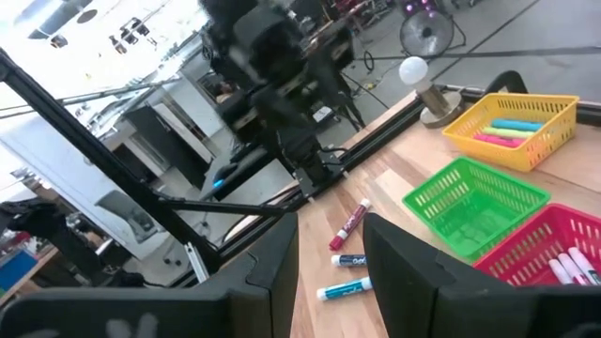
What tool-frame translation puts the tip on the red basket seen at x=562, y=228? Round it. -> To get to the red basket seen at x=562, y=228: 25 cm to the right, 10 cm down and 16 cm forward.
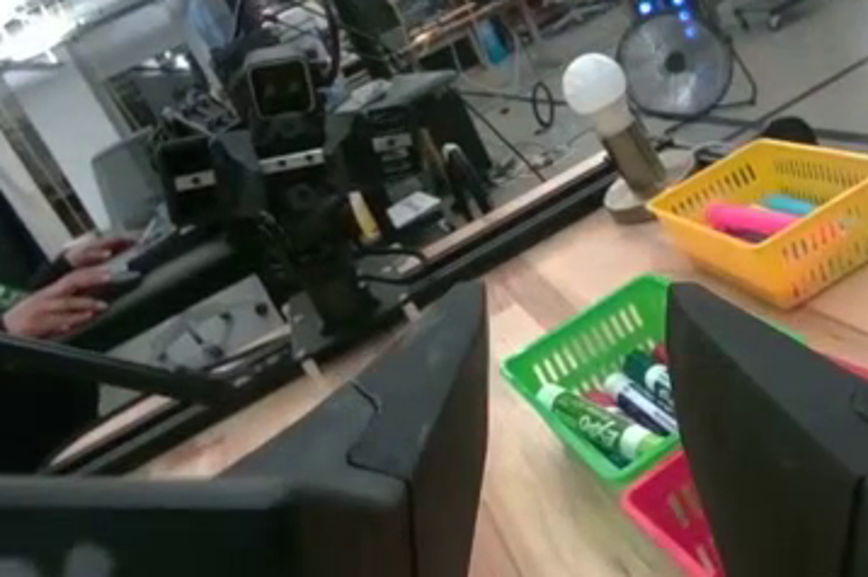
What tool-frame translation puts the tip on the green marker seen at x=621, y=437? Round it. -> To get to the green marker seen at x=621, y=437: 5 cm to the right, 21 cm down and 23 cm forward.
